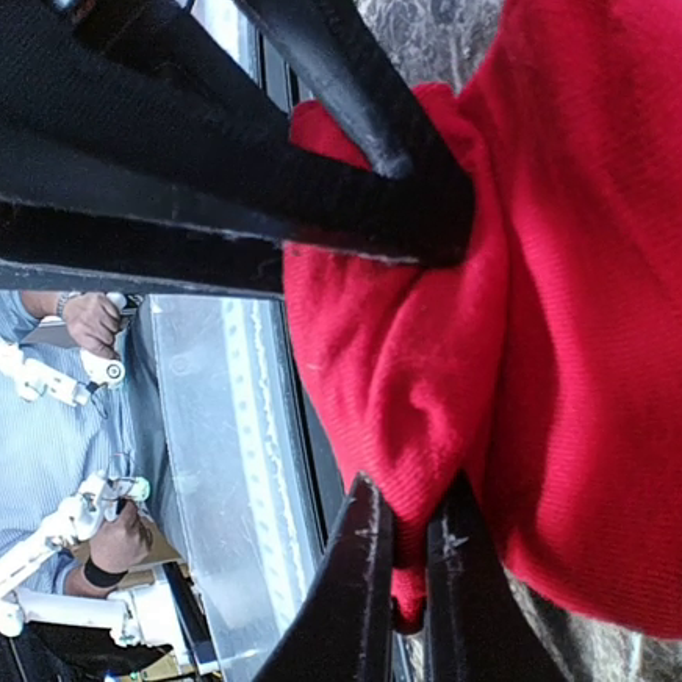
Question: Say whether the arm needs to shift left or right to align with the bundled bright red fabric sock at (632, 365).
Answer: right

